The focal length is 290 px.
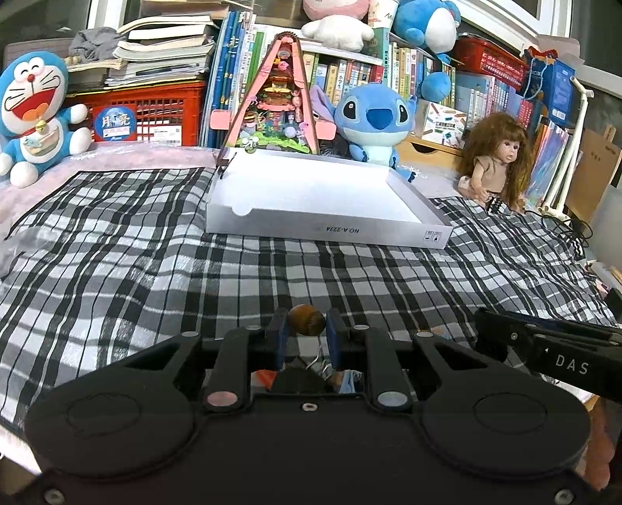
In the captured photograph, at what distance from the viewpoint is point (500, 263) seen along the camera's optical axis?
363 millimetres

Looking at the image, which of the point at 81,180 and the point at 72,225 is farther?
the point at 81,180

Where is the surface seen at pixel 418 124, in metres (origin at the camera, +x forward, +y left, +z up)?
(0.614, -0.260, 0.287)

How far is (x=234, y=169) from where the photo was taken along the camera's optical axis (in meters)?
0.436

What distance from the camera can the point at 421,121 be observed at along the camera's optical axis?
60.2cm

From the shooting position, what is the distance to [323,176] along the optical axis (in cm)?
48.4

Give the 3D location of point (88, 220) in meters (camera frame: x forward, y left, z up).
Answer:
(0.269, 0.261, 0.029)

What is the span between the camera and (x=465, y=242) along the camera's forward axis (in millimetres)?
379

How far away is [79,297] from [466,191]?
2.274 feet

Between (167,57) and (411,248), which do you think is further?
(167,57)

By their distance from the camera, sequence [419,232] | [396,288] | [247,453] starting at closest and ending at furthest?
[247,453] → [396,288] → [419,232]

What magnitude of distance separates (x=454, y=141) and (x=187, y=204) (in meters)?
0.624

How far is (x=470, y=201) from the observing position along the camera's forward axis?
1.715ft

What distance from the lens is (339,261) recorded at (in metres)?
0.297

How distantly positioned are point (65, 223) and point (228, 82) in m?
0.396

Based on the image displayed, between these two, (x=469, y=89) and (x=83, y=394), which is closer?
(x=83, y=394)

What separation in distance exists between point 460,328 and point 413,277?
76 mm

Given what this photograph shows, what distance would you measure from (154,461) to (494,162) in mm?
730

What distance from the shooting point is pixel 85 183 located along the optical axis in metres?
0.347

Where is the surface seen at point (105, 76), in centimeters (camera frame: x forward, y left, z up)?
(39.5, 40.3, 33.3)

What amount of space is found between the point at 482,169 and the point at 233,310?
616 millimetres

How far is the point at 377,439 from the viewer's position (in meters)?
0.046

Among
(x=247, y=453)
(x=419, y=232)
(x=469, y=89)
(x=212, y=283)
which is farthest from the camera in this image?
(x=469, y=89)
